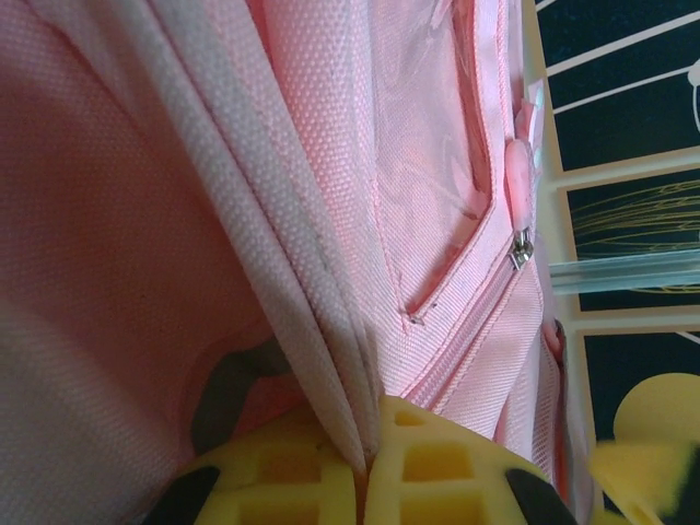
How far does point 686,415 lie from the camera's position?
2.025 feet

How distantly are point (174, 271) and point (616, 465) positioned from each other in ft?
0.645

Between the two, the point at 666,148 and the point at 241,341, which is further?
the point at 666,148

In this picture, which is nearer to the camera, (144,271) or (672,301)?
(144,271)

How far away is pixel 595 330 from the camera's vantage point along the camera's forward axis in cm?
72.0

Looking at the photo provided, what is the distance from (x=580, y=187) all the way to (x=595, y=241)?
0.492 ft

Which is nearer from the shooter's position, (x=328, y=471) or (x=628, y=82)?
(x=328, y=471)

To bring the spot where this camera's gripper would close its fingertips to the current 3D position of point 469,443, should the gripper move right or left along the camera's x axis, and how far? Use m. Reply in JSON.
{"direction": "right", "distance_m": 0.019}

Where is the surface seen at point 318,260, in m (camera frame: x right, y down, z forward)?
(-0.004, -0.001, 0.067)

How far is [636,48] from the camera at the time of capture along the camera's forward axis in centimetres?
39.5

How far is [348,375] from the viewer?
7.1 cm

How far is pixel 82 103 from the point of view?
6.7 cm

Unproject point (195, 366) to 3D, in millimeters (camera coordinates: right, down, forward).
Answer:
(-29, 19, 82)

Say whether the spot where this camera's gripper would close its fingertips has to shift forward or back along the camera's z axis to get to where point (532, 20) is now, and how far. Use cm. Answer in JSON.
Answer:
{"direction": "forward", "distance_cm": 28.8}

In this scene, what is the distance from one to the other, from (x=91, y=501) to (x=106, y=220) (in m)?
0.044

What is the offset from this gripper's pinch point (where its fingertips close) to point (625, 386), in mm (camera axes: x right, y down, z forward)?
(430, 155, 573)

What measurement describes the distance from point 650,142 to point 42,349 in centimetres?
60.0

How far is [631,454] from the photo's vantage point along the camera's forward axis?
0.182m

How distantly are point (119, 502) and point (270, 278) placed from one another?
43 millimetres

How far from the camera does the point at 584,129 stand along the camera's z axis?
486 millimetres

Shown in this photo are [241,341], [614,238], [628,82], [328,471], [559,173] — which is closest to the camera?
[328,471]

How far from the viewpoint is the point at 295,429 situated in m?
0.076

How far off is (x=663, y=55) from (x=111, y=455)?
1.698 ft

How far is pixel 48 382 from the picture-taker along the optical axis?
0.206ft

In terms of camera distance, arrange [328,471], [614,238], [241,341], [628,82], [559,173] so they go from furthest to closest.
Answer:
[614,238], [559,173], [628,82], [241,341], [328,471]

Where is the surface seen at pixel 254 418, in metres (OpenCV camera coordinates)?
(-0.019, 0.031, 0.086)

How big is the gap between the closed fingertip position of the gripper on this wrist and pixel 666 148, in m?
0.569
